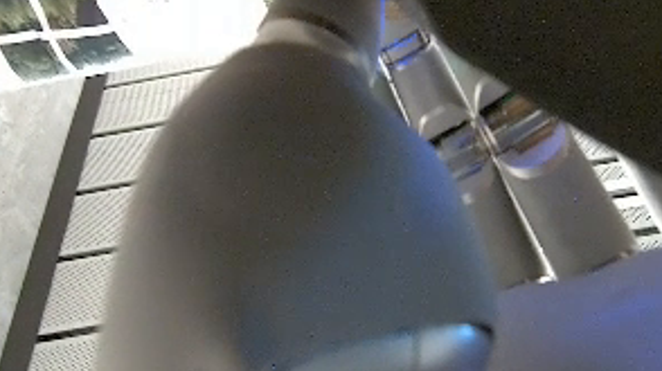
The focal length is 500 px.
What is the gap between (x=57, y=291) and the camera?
4.621ft

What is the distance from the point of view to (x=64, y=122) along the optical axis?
67.29 inches

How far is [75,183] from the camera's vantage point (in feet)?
5.20

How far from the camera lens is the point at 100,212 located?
4.976 feet

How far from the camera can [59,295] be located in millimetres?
1400

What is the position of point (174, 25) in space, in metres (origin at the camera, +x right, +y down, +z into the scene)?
(-0.191, -0.184, 0.639)

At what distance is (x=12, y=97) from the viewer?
4.907 ft

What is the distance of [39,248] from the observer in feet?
4.88

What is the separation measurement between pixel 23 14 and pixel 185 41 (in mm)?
193

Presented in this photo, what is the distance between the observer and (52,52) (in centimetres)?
68.4

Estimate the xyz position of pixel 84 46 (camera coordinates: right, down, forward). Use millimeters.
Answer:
(-310, -166, 670)

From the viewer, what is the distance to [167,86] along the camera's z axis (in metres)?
1.73

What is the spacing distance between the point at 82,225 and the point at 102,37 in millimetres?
977

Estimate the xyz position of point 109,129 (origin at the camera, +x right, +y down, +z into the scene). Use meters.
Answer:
(-0.695, -0.170, 1.680)
